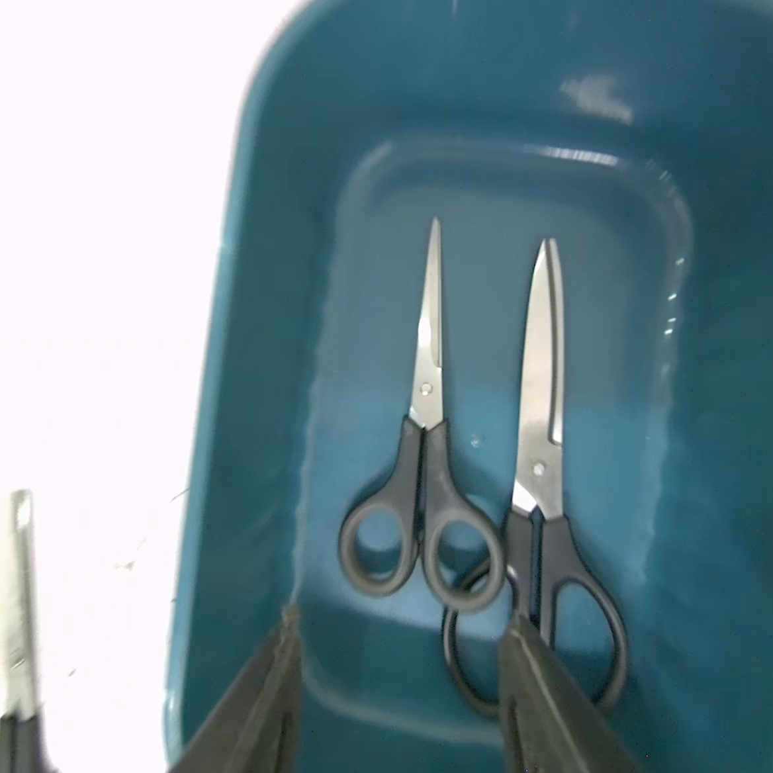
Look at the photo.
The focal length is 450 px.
Please report the left/right offset of the dark scissors at (536, 484) from the gripper. Answer in cm. Tell me briefly.
Answer:
About 5.2 cm right, I think.
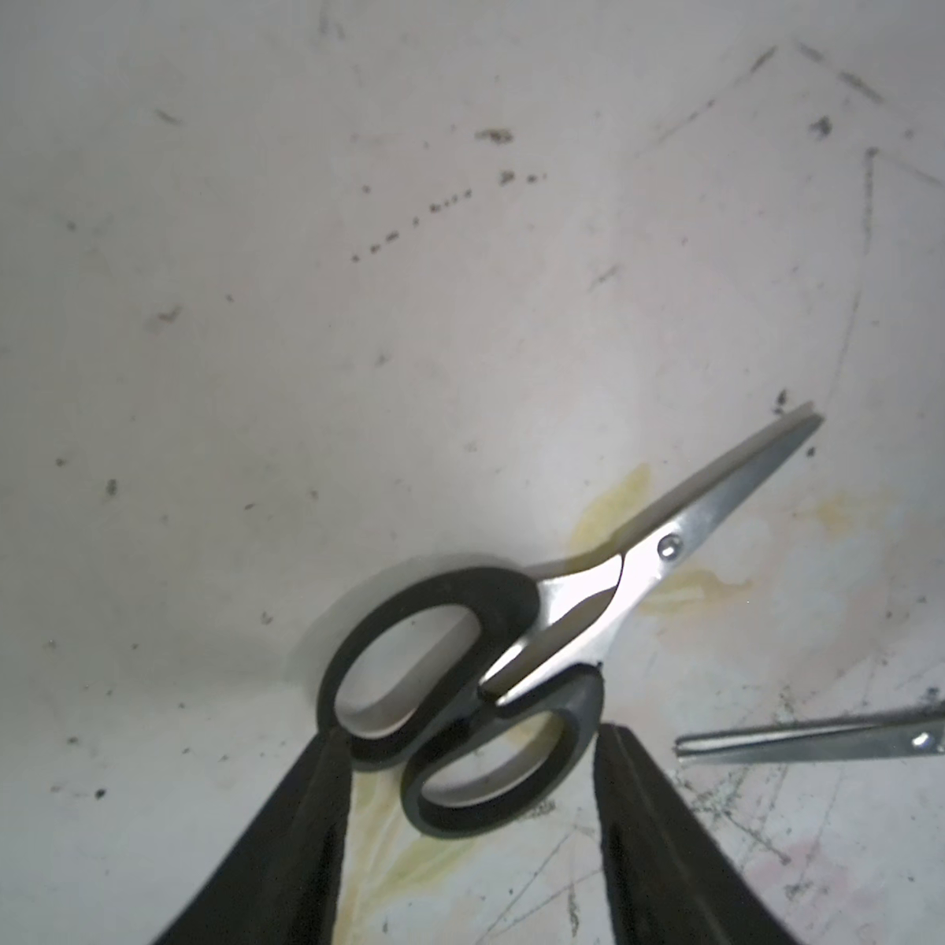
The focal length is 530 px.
Please report the left/right offset of the slender hook-handled scissors at (531, 664) from the gripper. Answer in cm. Tell me briefly.
Answer:
About 1.3 cm right, I think.
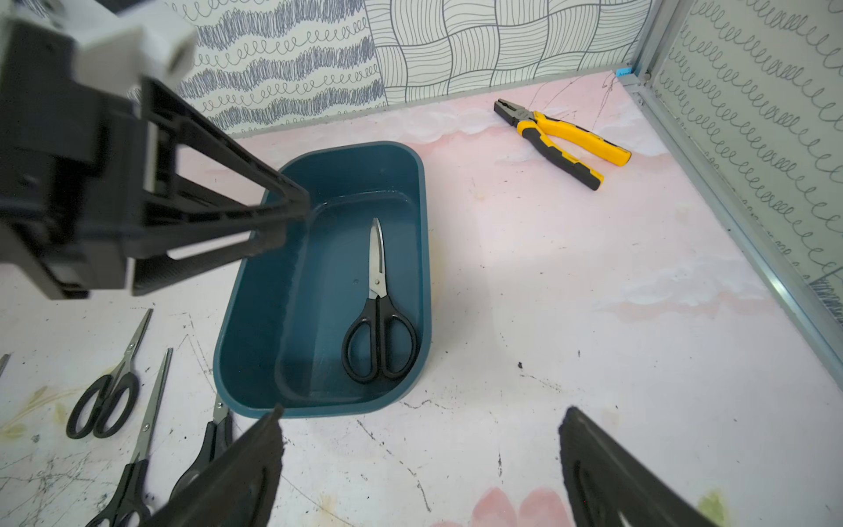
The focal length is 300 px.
Please report the left/right offset of the dark scissors at (127, 503) from the gripper. Answer in cm. Tell me briefly.
Answer:
About 22.8 cm left, I think.
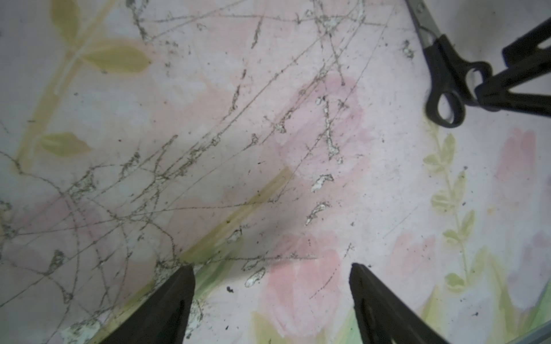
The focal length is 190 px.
Please report the left/right offset of the black-handled steel scissors at (448, 67) from the gripper. Answer in cm. Tell me briefly.
Answer:
About 13.0 cm right, I think.
